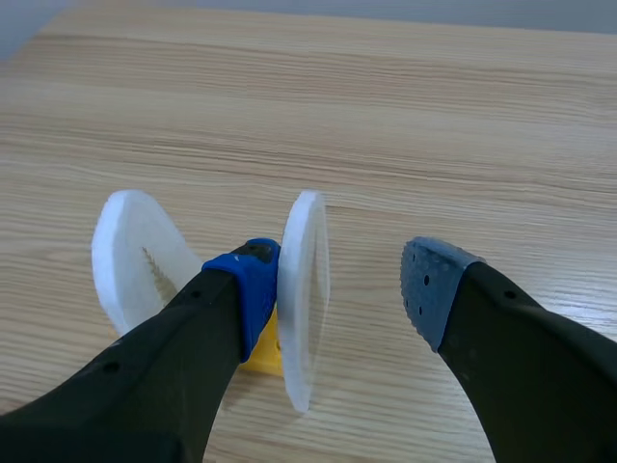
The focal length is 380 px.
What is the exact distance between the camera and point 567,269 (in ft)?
0.704

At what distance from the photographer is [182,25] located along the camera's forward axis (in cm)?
36.5

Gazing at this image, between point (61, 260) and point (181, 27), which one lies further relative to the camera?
point (181, 27)

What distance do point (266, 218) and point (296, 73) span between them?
154mm

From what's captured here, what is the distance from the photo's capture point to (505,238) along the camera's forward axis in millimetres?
227

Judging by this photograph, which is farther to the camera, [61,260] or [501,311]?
[61,260]

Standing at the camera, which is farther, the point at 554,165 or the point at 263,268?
the point at 554,165

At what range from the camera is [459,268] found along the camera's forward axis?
10.8 cm

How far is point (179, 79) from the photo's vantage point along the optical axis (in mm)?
316

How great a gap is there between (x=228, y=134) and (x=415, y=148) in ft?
0.445

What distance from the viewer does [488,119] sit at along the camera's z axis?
289 mm

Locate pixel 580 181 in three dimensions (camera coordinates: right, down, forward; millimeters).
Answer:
(182, -39, 253)

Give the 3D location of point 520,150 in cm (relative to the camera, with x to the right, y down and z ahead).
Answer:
(14.9, -6.3, 26.9)

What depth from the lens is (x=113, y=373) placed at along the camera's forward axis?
6.7cm

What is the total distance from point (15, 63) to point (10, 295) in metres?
0.242

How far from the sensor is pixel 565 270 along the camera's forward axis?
214 mm

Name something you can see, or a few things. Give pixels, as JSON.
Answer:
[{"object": "upright white disc", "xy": [304, 300]}]
